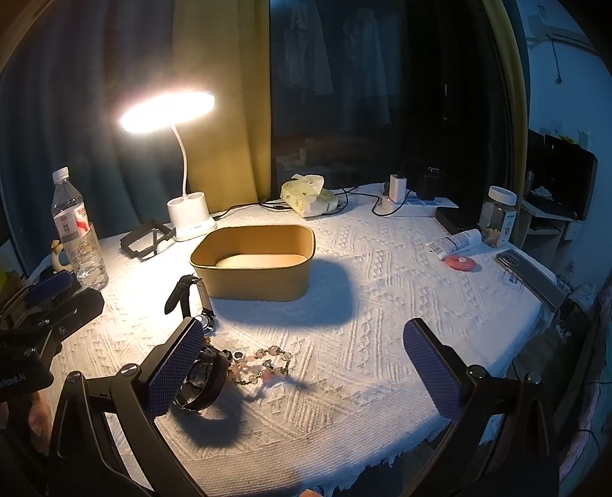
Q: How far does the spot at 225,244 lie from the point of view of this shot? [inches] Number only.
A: 14.4
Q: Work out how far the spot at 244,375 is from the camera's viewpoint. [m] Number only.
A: 0.201
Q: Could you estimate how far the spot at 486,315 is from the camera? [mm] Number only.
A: 230
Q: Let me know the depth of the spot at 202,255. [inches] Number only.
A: 12.7
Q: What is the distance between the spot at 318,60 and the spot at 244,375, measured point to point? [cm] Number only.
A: 72.9
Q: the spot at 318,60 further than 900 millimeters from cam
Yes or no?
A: No
